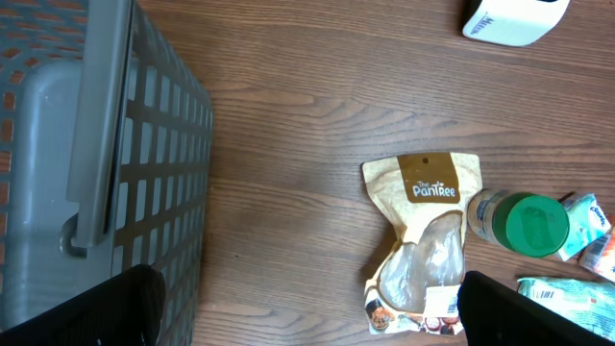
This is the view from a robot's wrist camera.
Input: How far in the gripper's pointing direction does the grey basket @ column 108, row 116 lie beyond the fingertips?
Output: 67 millimeters
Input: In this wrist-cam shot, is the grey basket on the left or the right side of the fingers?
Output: Left
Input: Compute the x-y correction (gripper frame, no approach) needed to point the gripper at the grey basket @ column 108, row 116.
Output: Left by 90 millimeters and up by 34 millimeters
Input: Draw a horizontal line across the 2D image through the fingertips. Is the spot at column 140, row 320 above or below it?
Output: Below
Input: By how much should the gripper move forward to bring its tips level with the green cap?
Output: 198 millimeters
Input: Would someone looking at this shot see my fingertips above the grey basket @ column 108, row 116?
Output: No
